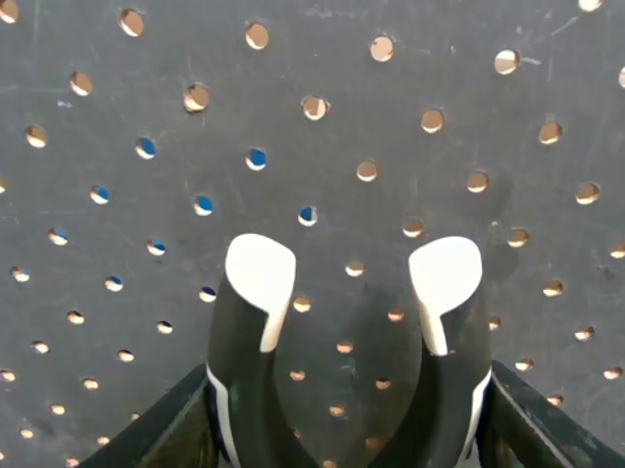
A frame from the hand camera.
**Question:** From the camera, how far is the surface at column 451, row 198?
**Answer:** 99 millimetres

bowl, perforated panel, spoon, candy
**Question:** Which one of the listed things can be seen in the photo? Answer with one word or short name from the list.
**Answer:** panel

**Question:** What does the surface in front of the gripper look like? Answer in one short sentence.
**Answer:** It is a dark grey, scuffed surface with rows of round holes.

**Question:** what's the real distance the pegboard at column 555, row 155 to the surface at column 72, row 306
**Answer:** 132 millimetres

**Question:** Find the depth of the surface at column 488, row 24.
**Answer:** 83 millimetres

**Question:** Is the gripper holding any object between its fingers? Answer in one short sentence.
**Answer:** No, there is no object between the gripper's fingers.

